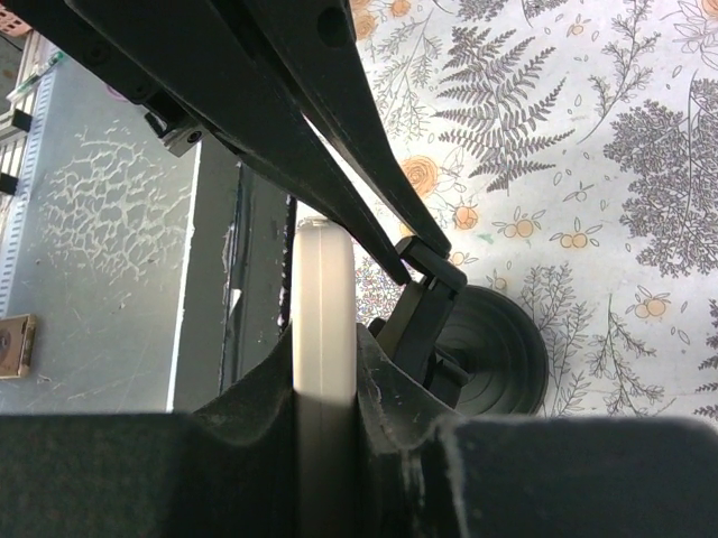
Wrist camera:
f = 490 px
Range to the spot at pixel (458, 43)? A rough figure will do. 41 cm
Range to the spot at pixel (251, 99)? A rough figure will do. 11 cm
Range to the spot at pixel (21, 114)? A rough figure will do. 72 cm
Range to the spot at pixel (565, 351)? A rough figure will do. 32 cm
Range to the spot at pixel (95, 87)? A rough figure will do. 66 cm
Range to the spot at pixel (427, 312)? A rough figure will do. 15 cm
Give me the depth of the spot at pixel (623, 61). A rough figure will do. 35 cm
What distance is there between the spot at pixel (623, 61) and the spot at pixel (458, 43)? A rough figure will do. 13 cm
